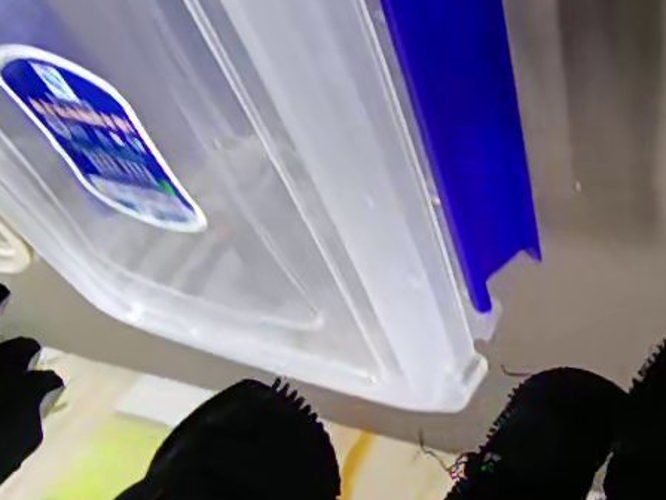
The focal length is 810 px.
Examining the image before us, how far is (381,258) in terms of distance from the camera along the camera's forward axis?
0.186 m

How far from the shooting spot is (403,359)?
221 mm

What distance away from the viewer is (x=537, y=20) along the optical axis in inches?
7.79

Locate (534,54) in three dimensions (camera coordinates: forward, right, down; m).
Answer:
(0.207, 0.052, -0.050)

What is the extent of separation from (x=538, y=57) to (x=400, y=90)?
64mm

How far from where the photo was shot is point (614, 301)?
0.277 metres

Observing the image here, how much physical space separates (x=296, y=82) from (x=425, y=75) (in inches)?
1.14

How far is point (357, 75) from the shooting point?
14.9 centimetres

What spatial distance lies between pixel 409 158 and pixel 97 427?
520 millimetres

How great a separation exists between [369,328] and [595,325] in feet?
0.394

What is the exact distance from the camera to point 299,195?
0.590 ft

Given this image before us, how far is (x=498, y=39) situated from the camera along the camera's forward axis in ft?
0.618

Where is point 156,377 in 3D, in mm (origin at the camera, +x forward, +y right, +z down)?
(645, -125, 96)

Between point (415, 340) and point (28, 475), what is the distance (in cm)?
50.0

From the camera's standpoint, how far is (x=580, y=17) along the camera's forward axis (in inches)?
7.47

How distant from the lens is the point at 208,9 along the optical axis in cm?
14.4

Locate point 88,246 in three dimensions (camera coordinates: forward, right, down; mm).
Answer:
(268, -70, 0)
